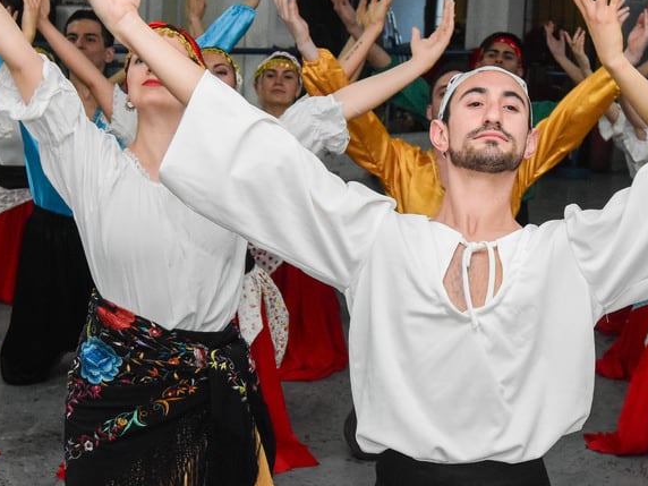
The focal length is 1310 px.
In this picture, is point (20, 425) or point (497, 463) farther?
point (20, 425)

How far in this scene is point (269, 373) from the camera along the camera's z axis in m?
4.11

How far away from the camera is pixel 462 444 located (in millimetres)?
2154

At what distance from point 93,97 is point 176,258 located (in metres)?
2.51

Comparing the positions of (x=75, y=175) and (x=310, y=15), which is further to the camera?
(x=310, y=15)

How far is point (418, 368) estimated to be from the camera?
2.16 metres

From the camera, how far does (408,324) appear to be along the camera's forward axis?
85.2 inches

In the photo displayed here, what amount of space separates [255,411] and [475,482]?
3.58 feet

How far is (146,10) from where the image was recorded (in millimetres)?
9192

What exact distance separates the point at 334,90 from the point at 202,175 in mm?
2192

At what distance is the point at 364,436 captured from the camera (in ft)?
7.37

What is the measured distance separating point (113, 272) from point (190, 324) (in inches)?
8.4

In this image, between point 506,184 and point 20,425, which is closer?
point 506,184

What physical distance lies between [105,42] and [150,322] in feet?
12.2

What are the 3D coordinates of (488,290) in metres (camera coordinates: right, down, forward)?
(0.28, 0.08, 2.17)

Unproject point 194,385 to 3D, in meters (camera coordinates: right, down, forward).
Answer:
(-0.30, 0.33, 3.03)

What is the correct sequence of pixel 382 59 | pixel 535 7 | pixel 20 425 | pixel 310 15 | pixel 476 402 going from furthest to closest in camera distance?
pixel 535 7 → pixel 310 15 → pixel 382 59 → pixel 20 425 → pixel 476 402

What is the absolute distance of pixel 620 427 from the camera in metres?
4.42

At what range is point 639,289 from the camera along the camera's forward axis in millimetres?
2188

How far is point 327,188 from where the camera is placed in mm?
2194

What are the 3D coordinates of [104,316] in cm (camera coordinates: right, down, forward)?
(-51, 17, 310)

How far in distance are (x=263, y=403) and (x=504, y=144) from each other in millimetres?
1124

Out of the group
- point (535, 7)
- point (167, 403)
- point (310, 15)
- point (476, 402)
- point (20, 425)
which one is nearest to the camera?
point (476, 402)
